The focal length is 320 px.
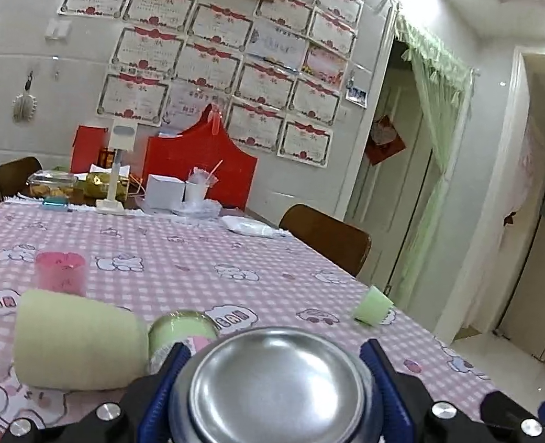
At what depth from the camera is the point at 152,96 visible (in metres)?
1.165

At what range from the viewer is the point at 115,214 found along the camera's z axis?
2.362 ft

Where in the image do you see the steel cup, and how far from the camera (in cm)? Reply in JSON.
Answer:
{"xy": [276, 417], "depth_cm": 7.6}

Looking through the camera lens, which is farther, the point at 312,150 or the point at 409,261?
the point at 409,261

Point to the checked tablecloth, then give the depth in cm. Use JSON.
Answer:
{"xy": [177, 259], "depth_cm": 55.6}

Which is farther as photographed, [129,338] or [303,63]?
[303,63]

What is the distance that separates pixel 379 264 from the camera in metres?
2.374

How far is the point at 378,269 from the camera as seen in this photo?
237.9 cm

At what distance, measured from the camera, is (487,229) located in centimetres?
186.0

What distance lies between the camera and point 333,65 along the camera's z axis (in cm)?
147.0

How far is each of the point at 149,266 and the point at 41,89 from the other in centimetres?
102.4

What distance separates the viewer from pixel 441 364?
1.326ft

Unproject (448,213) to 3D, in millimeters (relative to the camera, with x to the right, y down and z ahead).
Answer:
(1264, -92, 2088)

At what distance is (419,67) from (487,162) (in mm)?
801

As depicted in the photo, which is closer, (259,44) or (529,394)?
(259,44)

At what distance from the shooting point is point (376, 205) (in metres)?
2.409

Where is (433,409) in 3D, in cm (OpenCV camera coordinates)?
(4.3, 4.8, 6.7)

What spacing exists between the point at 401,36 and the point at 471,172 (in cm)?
105.1

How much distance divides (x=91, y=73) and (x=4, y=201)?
0.697 meters
